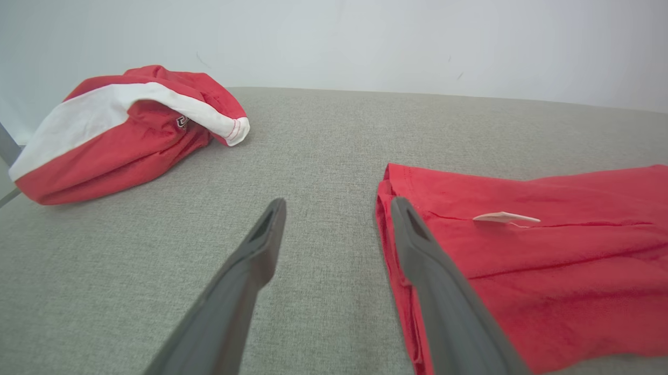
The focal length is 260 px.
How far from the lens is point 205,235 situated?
7.95 inches

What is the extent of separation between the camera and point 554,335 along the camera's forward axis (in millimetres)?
139

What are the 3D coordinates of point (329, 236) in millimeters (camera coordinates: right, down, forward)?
(-4, 38, 200)

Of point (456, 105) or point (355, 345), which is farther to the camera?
point (456, 105)

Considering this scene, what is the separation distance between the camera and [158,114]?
0.232 metres

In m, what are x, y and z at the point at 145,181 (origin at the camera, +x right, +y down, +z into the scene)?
(-0.178, -0.005, 0.243)

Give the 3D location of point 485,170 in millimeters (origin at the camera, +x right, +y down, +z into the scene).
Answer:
(148, -17, 253)

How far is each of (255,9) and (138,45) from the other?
29.5 centimetres

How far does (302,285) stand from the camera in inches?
6.88

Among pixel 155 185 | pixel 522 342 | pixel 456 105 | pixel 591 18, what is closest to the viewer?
pixel 522 342

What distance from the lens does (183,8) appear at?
0.549m

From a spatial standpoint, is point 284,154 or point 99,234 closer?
point 99,234

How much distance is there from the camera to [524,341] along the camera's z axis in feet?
0.449

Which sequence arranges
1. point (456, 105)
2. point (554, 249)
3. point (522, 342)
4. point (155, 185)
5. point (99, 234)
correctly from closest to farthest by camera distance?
point (522, 342), point (554, 249), point (99, 234), point (155, 185), point (456, 105)

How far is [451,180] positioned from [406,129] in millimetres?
110

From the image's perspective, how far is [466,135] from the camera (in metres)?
0.304

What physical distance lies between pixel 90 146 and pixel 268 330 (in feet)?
0.728

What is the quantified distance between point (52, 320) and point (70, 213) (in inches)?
3.96

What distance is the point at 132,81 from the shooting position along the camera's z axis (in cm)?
23.8

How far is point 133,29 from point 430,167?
712 mm

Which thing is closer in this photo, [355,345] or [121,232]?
[355,345]

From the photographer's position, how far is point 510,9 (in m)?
0.522

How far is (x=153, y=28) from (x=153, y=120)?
1.673ft
